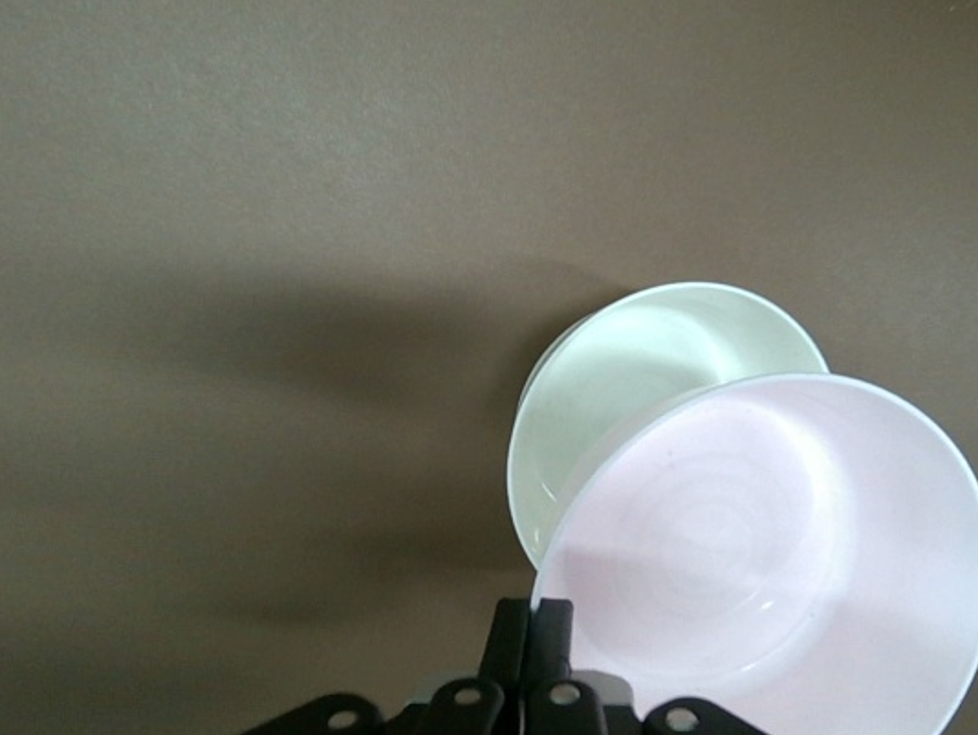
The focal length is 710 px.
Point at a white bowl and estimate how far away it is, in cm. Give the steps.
Position in the image: (618, 383)
Edge pixels: (507, 479), (768, 302)
Apparent size = √((768 - 507)² + (479 - 302)²) = 315 px
Actual size ≈ 11.7 cm
Distance = focal length × actual size / apparent size = 710 × 11.7 / 315 = 26.4 cm
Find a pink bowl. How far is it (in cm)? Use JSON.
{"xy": [793, 567], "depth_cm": 20.3}
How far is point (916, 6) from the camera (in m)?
0.27
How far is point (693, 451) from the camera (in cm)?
19.6
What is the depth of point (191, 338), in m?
0.23
